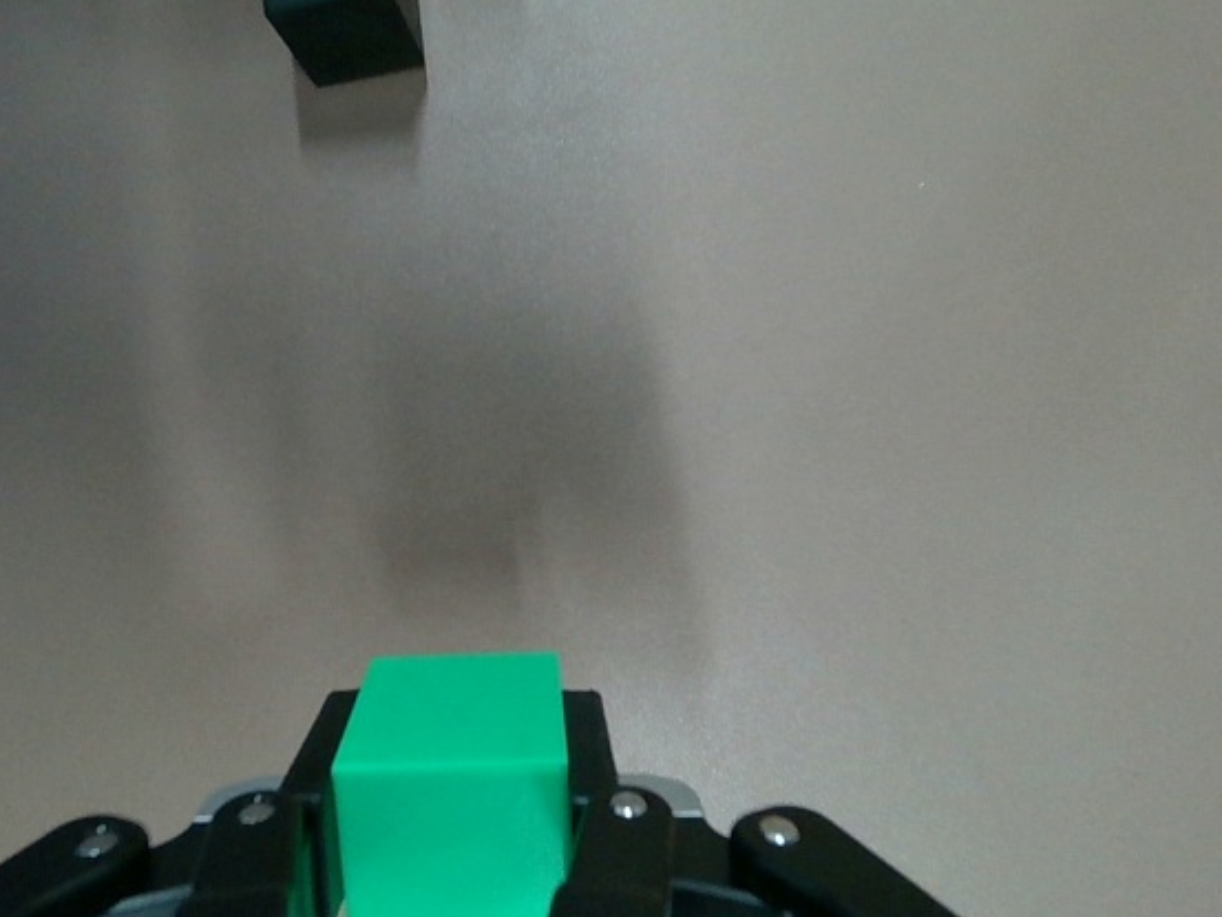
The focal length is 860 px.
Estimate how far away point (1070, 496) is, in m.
0.232
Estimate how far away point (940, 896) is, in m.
0.223
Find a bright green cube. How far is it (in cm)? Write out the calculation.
Position in the image: (454, 754)
Opposite edges: (336, 809), (565, 800)
Size in pixels = sqrt((565 - 336)^2 + (809 - 800)^2) = 229 px
True size: about 3.4 cm
Depth = focal length * true size / size in pixels = 860 * 3.4 / 229 = 12.8 cm
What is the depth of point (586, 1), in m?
0.257
